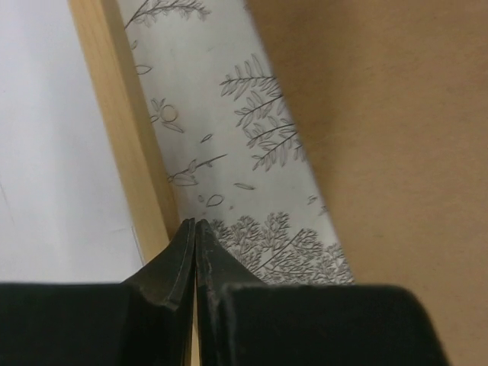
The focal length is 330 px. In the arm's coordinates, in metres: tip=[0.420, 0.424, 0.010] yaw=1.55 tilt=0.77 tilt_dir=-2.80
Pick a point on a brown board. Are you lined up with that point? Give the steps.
Brown board: pixel (397, 69)
Spot straight below the gripper: (198, 225)
Error right in the picture ≈ 0.076 m
Error up in the picture ≈ 0.064 m
Picture right, in the arm's axes = (cos(yaw), sin(yaw)) = (cos(1.55), sin(1.55)) = (0.021, 1.000)
Picture up, in the arm's axes = (-sin(yaw), cos(yaw)) = (-1.000, 0.021)
Move = error right · picture right + error up · picture up = 0.076 · (0.021, 1.000) + 0.064 · (-1.000, 0.021) = (-0.062, 0.077) m
New position = tip + move = (0.420, 0.424) + (-0.062, 0.077) = (0.358, 0.501) m
Distance to move = √((-0.062)² + 0.077²) = 0.099 m
Lined up (within 0.02 m)? 0.099 ≥ 0.02, so no
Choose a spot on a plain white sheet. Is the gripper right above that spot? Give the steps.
Plain white sheet: pixel (0, 205)
Spot straight below the gripper: (198, 225)
Error right in the picture ≈ -0.122 m
Error up in the picture ≈ 0.001 m
Picture right, in the arm's axes = (cos(yaw), sin(yaw)) = (cos(1.55), sin(1.55)) = (0.021, 1.000)
Picture up, in the arm's axes = (-sin(yaw), cos(yaw)) = (-1.000, 0.021)
Move = error right · picture right + error up · picture up = -0.122 · (0.021, 1.000) + 0.001 · (-1.000, 0.021) = (-0.004, -0.122) m
New position = tip + move = (0.420, 0.424) + (-0.004, -0.122) = (0.416, 0.302) m
Distance to move = √((-0.004)² + (-0.122)²) = 0.122 m
Lined up (within 0.02 m)? 0.122 ≥ 0.02, so no
